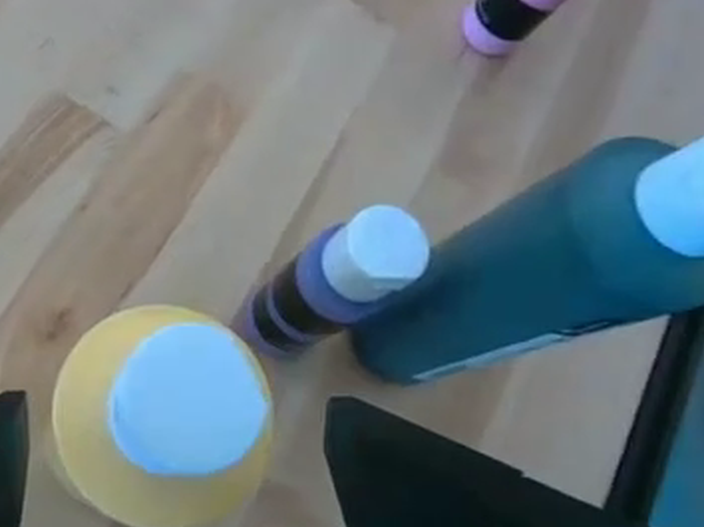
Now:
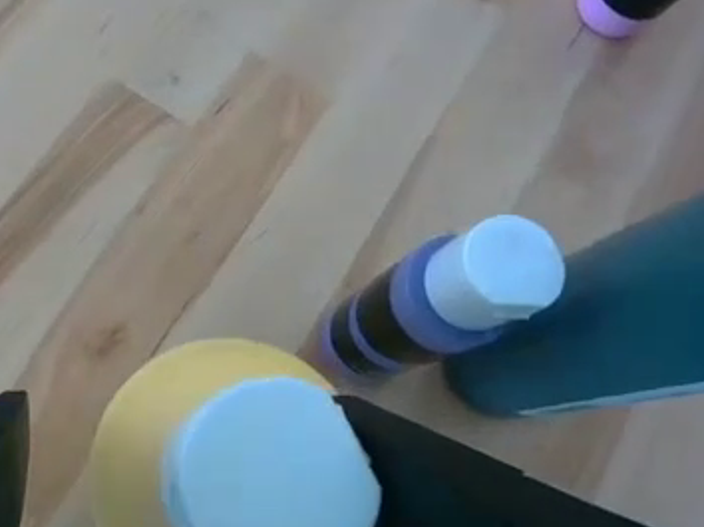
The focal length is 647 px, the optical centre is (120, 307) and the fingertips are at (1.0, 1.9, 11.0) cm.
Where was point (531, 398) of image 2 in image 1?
[420, 363]
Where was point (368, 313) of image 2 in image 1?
[281, 292]
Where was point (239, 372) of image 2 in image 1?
[163, 323]
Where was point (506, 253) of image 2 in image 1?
[381, 236]
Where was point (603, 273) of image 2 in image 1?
[461, 252]
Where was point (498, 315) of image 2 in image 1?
[377, 287]
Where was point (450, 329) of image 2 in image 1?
[345, 302]
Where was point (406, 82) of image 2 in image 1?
[316, 94]
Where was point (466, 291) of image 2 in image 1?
[352, 268]
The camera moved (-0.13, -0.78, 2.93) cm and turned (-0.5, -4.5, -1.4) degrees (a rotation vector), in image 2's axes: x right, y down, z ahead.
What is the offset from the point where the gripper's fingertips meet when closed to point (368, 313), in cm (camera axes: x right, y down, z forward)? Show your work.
In image 1: (281, 292)
Lens distortion: small, but the shift is too small to rely on once the turn is undone
Estimated depth: about 21.4 cm
Right of the camera = (x - centre x) * depth / focal length = (368 - 120) * 21.4 / 647 = 8.2 cm
Down from the camera = (y - centre y) * depth / focal length = (313 - 307) * 21.4 / 647 = 0.2 cm
Offset = (right, down, depth) - fingertips = (8.2, 0.2, 21.4) - (1.0, 1.9, 11.0) = (7.2, -1.7, 10.4) cm
Between the fingers? no
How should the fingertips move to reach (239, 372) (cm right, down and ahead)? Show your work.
In image 1: (163, 323)
Lens distortion: small
Corrected for the turn = (163, 323) rotated by (0.5, 4.5, 1.4) degrees = (214, 319)
Disparity in y = 319 - 372 = -53 px
Pixels from centre = 319 - 307 = 12 px
Depth = (focal length * move down - pixels from centre * move ahead) / disparity = (647 * (-0.78) - 12 * 2.93) / (-53) = (-504.66 - 35.16) / (-53) = -539.82 / (-53) = 10.2 cm
Right of the camera = (x - centre x) * depth / focal length = (239 - 120) * 10.2 / 647 = 1.9 cm
Down from the camera = (y - centre y) * depth / focal length = (372 - 307) * 10.2 / 647 = 1.0 cm
Offset = (right, down, depth) - fingertips = (1.9, 1.0, 10.2) - (1.0, 1.9, 11.0) = (0.9, -0.9, -0.8) cm
Between the fingers? maybe
